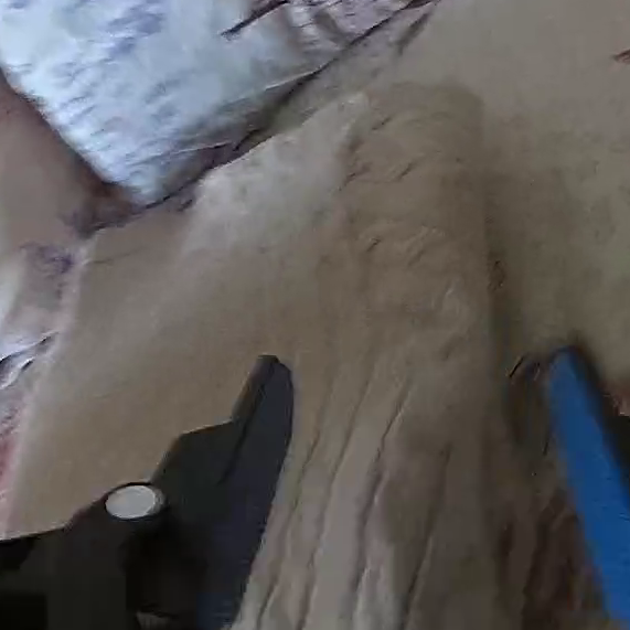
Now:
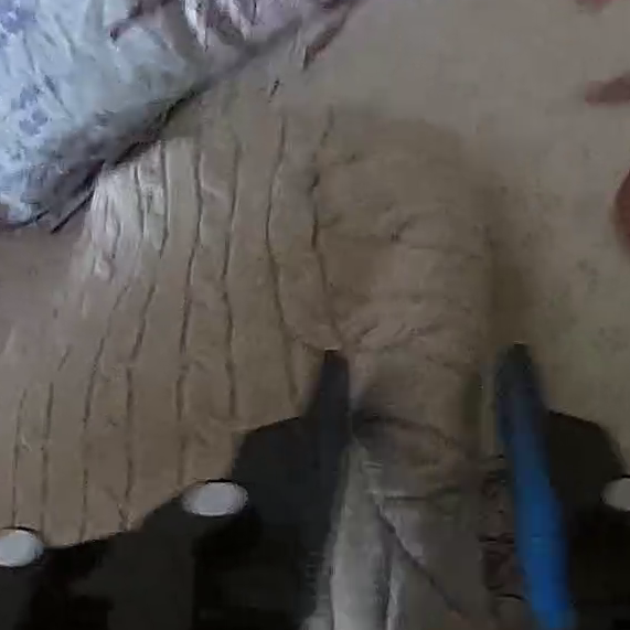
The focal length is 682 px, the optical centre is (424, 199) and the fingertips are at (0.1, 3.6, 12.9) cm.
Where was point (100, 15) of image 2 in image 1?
[217, 20]
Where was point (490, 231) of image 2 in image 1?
[546, 170]
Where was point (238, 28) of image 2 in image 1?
[339, 24]
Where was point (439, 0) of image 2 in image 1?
out of view
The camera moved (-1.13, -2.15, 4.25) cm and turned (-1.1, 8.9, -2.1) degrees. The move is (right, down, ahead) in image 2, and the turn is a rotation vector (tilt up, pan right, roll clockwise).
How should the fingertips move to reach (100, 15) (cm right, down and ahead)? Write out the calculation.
Same point in image 1: (217, 20)
Lens distortion: too large to triangulate
Depth ≈ 23.8 cm
Right of the camera ≈ -12.6 cm
Down from the camera ≈ -7.2 cm
Offset = (right, down, depth) - fingertips = (-12.6, -7.2, 23.8) - (0.1, 3.6, 12.9) = (-12.7, -10.8, 10.9) cm
Between the fingers? no
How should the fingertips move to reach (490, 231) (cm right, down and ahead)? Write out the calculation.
Same point in image 1: (546, 170)
Lens distortion: small
With the camera's turn undone = (546, 170) rotated by (1.1, -8.9, 2.1) degrees = (440, 160)
Parallax in y = 160 - 231 = -71 px
Pixels from centre = 160 - 199 = -39 px
Depth = (focal length · move down - pixels from centre · move ahead) / parallax = (682 · (-2.15) - (-39) · 4.25) / (-71) = (-1466.3 - (-165.75)) / (-71) = -1300.55 / (-71) = 18.3 cm
Right of the camera = (x - centre x) · depth / focal length = (490 - 424) · 18.3 / 682 = 1.8 cm
Down from the camera = (y - centre y) · depth / focal length = (231 - 199) · 18.3 / 682 = 0.9 cm
Offset = (right, down, depth) - fingertips = (1.8, 0.9, 18.3) - (0.1, 3.6, 12.9) = (1.7, -2.7, 5.4) cm
Between the fingers? no
